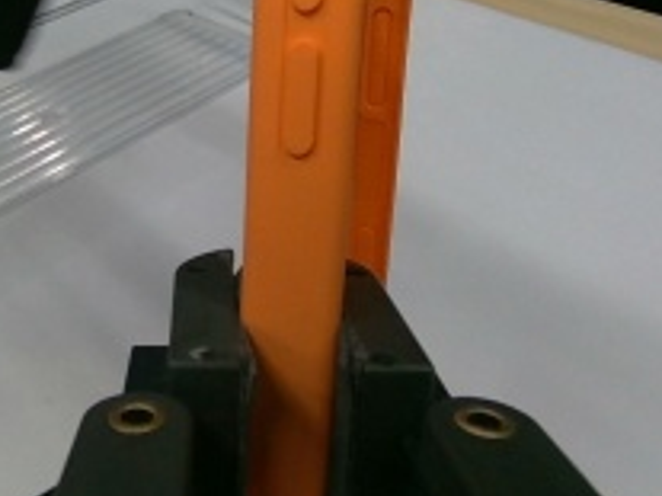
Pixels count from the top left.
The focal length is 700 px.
depth reading for the surface at [30, 427] (centimetres): 20.5
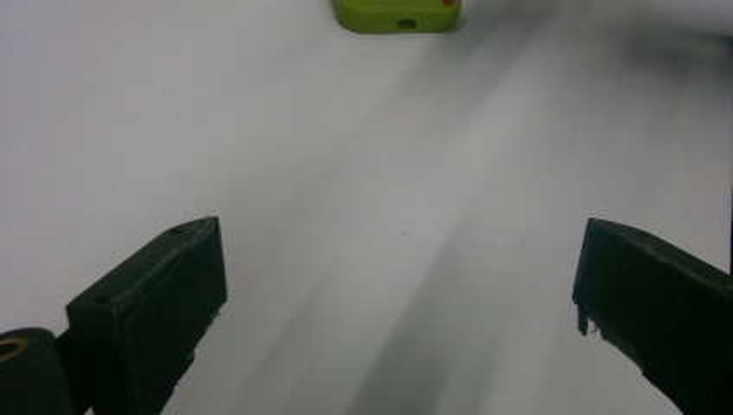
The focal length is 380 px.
depth reading for the surface at [457, 230] (centimetres): 15.9
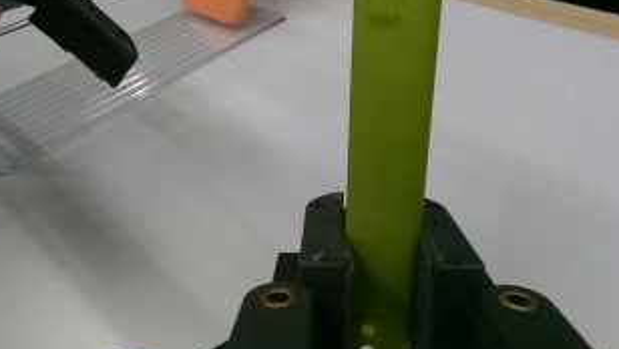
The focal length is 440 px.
depth reading for the surface at [67, 249] (centimetres): 22.2
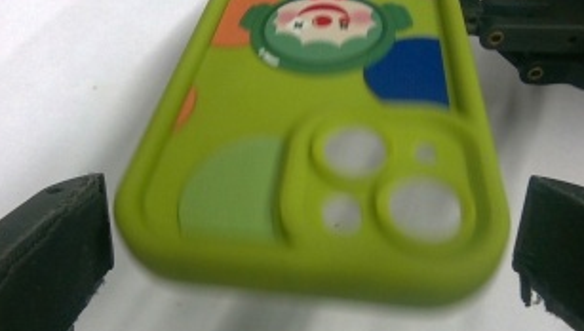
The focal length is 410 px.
depth reading for the surface at [522, 56] (centimetres): 16.5
